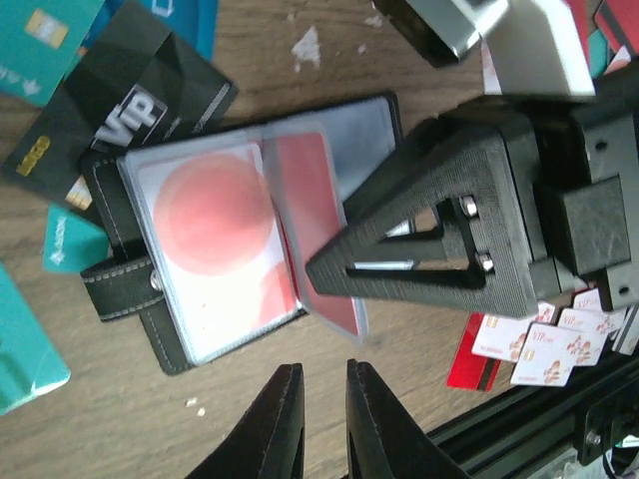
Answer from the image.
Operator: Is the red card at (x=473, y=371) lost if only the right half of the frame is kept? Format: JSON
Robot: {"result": "no"}
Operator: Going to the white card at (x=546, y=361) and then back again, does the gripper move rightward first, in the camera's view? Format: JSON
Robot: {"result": "yes"}
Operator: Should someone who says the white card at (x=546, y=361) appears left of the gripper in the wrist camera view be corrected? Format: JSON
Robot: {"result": "yes"}
